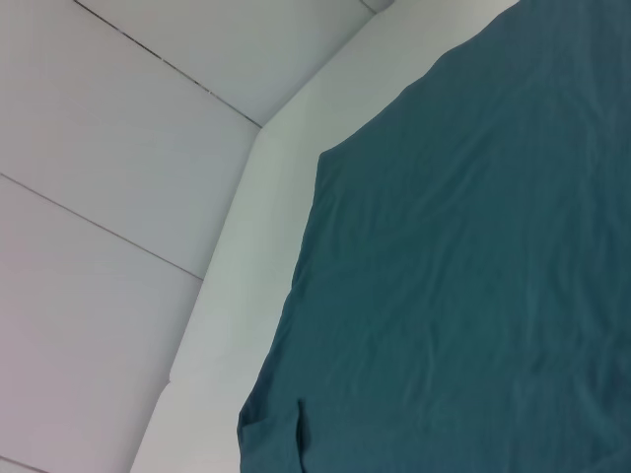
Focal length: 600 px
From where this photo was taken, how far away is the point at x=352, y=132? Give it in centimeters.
84.1
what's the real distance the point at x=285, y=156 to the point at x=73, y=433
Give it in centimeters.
55.2
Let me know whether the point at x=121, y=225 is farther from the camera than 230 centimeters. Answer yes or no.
No
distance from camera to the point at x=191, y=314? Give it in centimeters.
103.9
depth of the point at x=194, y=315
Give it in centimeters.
102.6
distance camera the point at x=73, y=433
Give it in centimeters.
89.2
